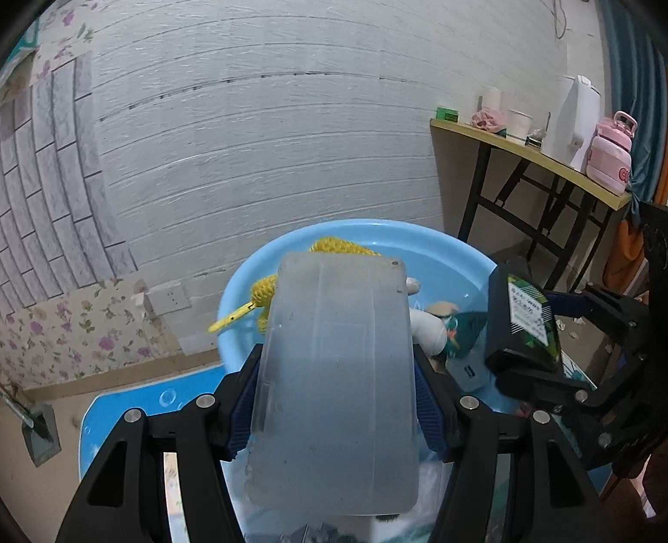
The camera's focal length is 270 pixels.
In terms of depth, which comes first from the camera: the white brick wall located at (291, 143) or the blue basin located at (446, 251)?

blue basin

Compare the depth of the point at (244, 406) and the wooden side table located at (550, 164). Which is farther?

wooden side table located at (550, 164)

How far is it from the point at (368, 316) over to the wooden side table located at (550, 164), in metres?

0.590

